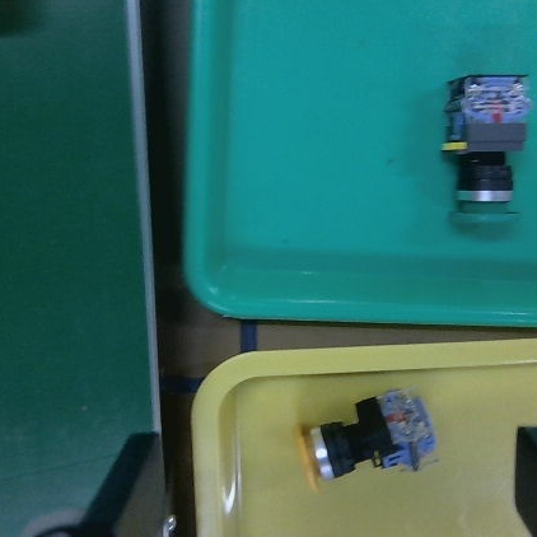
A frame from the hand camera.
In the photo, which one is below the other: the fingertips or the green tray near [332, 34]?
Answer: the fingertips
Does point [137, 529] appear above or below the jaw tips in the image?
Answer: below
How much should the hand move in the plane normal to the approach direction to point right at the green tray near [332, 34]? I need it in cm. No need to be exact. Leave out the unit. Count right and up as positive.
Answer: [1, 15]
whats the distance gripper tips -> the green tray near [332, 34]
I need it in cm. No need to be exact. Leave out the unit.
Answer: 22
